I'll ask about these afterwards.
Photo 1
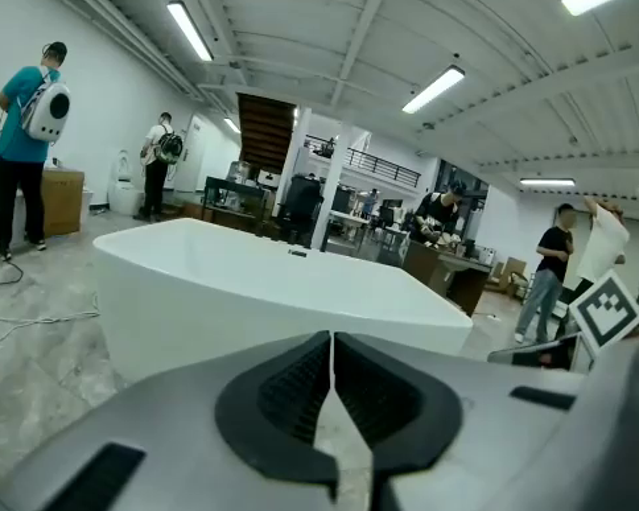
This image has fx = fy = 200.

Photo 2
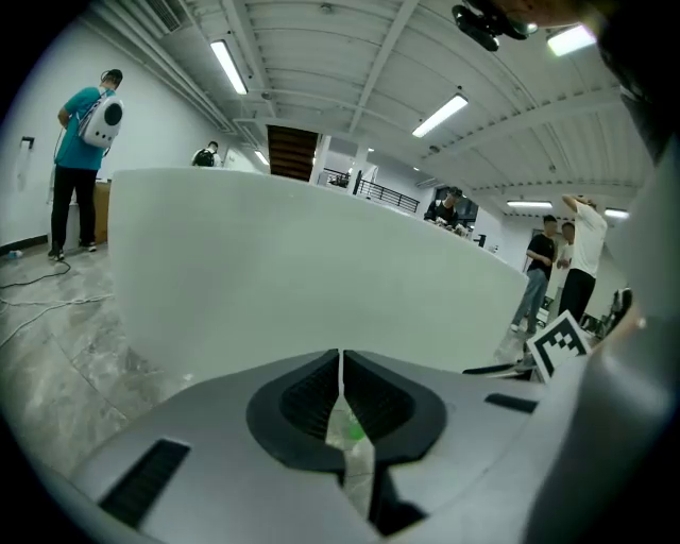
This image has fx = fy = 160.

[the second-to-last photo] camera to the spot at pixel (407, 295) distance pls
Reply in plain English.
The camera sees the spot at pixel (407, 295) at a depth of 3.8 ft.
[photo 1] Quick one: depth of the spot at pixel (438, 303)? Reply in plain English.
The z-distance from the camera to the spot at pixel (438, 303) is 3.0 ft.
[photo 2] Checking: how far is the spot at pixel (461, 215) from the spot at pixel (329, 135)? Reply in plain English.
The real-world distance between the spot at pixel (461, 215) and the spot at pixel (329, 135) is approximately 22.2 ft.
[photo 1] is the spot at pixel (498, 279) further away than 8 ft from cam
Yes.
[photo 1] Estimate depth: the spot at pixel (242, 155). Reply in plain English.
In camera coordinates, the spot at pixel (242, 155) has a depth of 16.3 ft.
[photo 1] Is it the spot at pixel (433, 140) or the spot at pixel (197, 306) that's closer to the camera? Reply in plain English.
Of the spot at pixel (433, 140) and the spot at pixel (197, 306), nearest the camera position is the spot at pixel (197, 306).
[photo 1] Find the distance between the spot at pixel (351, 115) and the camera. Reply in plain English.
The depth at the spot at pixel (351, 115) is 10.6 ft.
